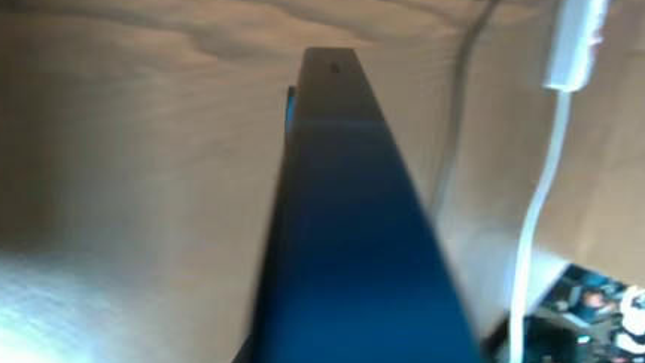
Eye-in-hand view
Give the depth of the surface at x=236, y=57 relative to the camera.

18.5 cm.

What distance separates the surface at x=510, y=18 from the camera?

37.0 cm.

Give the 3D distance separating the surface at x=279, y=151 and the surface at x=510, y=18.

24.9 cm.

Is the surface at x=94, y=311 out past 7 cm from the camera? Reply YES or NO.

YES.

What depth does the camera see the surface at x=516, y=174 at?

49.2 cm.

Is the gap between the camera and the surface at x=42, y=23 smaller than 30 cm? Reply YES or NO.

YES.

